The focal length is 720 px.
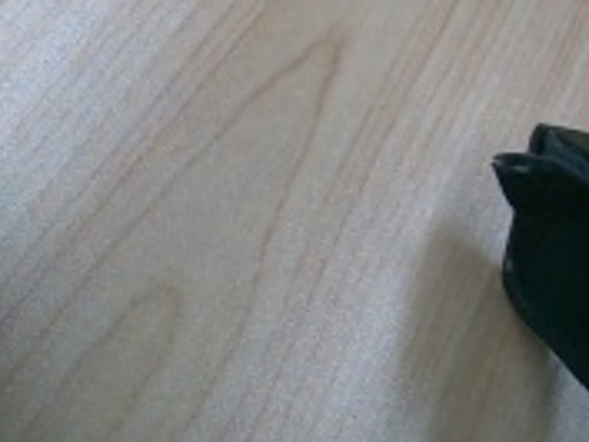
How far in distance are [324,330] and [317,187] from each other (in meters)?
0.021

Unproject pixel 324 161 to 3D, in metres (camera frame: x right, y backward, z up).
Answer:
(0.004, -0.110, 0.009)

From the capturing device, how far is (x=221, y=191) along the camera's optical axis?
10.6 cm

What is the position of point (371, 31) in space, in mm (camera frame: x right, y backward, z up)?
(12, -120, 31)

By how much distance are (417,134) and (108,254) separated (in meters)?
0.050

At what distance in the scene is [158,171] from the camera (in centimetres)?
10.5

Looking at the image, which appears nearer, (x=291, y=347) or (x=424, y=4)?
(x=291, y=347)

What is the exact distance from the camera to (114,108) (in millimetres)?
108

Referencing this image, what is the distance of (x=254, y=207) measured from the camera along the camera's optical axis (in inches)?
4.16

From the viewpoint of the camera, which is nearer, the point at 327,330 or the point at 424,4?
the point at 327,330

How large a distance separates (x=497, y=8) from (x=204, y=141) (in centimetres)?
5.5

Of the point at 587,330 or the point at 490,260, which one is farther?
the point at 490,260

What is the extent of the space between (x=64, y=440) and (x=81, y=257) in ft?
0.080

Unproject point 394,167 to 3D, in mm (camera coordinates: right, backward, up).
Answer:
(14, -112, 8)

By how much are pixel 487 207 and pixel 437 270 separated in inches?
0.51

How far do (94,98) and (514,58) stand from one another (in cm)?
6.8

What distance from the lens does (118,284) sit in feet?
0.321

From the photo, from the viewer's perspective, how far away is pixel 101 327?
0.313 feet

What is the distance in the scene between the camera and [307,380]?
98 millimetres

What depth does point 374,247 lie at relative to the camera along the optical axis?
0.351 feet

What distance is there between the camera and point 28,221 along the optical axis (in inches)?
3.89
